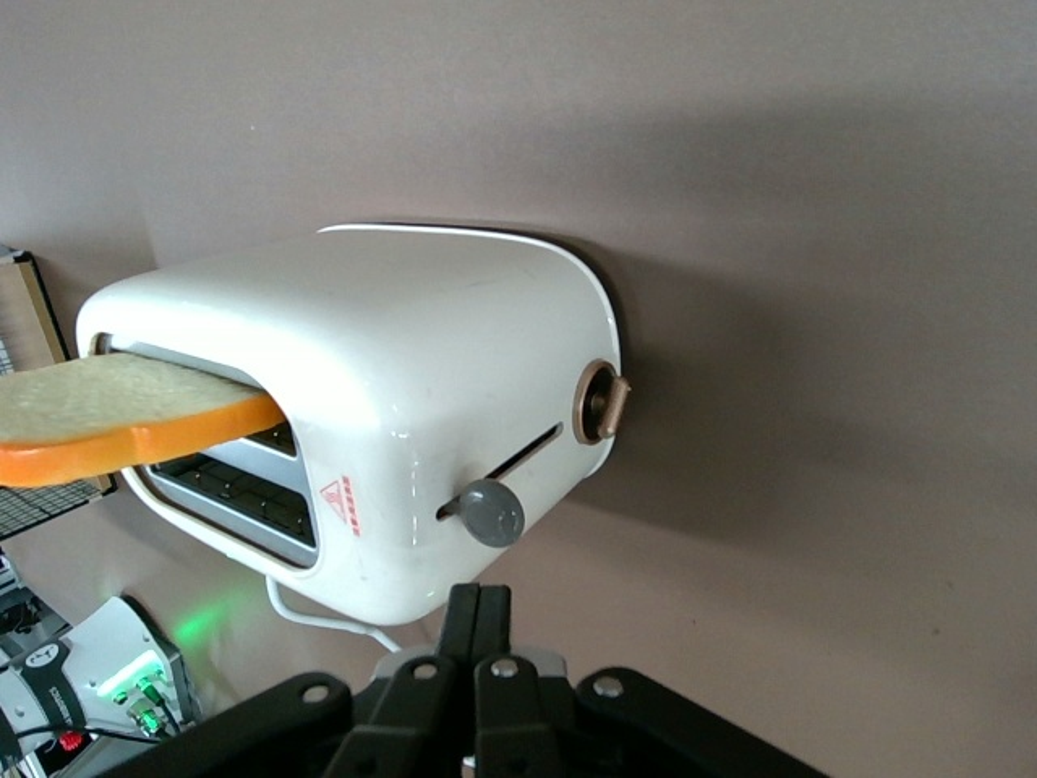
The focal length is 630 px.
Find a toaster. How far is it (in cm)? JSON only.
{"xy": [405, 373], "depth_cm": 20.3}
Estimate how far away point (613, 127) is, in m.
0.283
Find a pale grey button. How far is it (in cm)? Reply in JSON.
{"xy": [491, 512], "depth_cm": 20.6}
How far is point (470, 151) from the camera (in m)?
0.330
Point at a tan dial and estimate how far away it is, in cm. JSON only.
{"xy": [605, 401], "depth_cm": 28.6}
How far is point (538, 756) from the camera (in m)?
0.079
